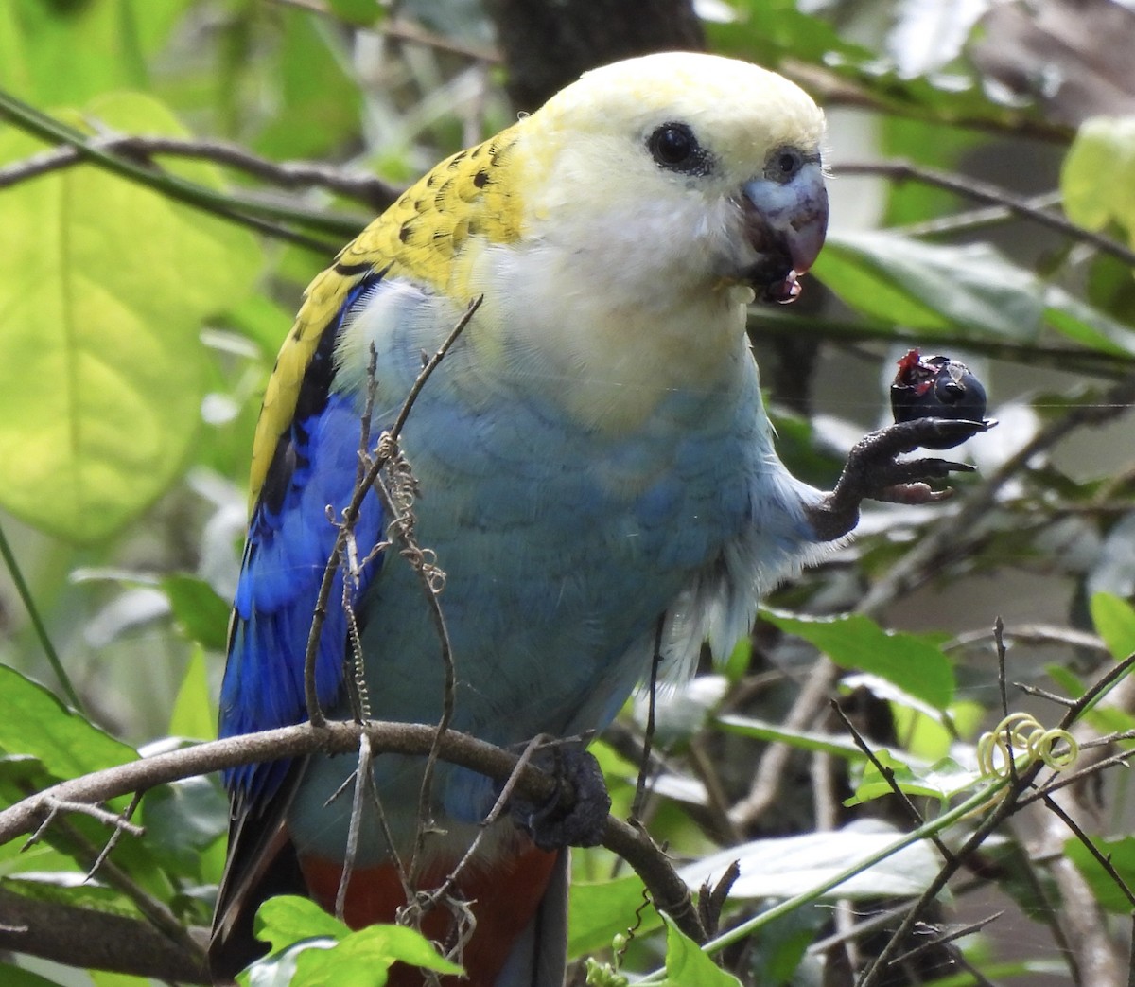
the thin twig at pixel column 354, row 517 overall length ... 5.8 cm
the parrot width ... 8.6 cm
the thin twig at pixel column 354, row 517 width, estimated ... 0.2 cm
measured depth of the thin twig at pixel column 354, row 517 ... 26.7 cm
